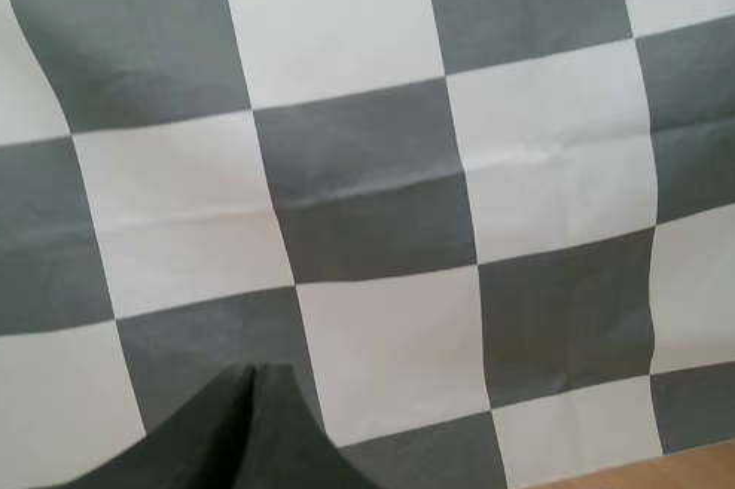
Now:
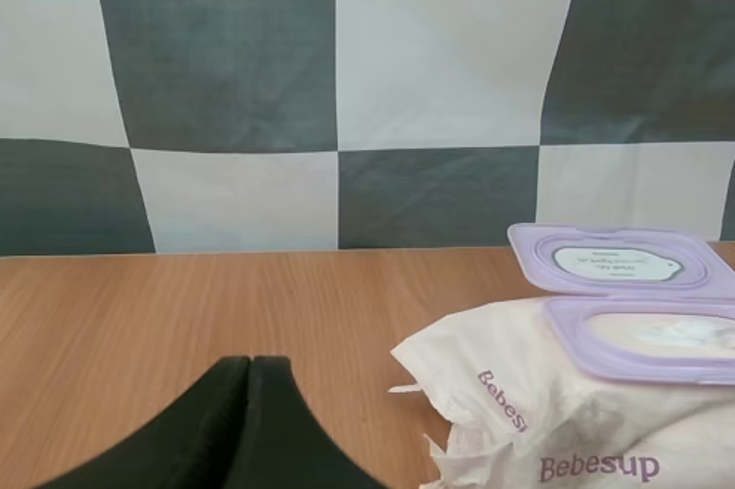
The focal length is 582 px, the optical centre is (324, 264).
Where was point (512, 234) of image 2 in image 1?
out of view
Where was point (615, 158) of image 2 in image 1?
[555, 406]
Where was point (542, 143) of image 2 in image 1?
[492, 407]
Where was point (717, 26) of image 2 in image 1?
[596, 305]
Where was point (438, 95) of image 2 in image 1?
[400, 390]
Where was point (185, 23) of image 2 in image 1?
[196, 379]
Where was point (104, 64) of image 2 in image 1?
[137, 419]
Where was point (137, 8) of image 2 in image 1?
[158, 376]
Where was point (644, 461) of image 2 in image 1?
out of view
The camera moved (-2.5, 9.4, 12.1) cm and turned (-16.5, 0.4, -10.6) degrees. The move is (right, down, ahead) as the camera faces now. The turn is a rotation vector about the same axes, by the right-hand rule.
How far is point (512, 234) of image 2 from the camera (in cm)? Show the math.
Same point in image 1: out of view, so can't triangulate
Estimated depth: about 32.4 cm
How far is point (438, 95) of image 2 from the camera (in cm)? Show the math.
Same point in image 1: (400, 390)
Lens distortion: small
Corrected for the turn = (400, 390) rotated by (16.5, -0.4, 10.6) degrees = (386, 232)
Shift in y = 232 - 95 = 137 px
Pixels from centre = 232 - 264 = -32 px
Depth = (focal length * move down - pixels from centre * move ahead) / shift = (582 * 9.4 - (-32) * 12.1) / 137 = (5470.8 - (-387.2)) / 137 = 5858 / 137 = 42.8 cm
